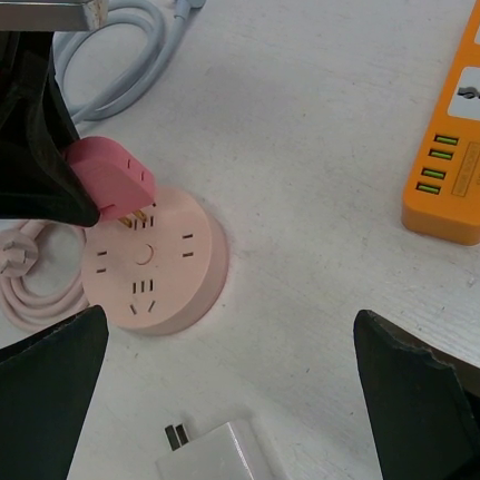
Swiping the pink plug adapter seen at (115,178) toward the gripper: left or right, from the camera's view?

right

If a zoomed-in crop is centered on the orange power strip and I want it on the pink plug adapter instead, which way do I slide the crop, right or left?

left

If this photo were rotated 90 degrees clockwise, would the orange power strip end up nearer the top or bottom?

bottom

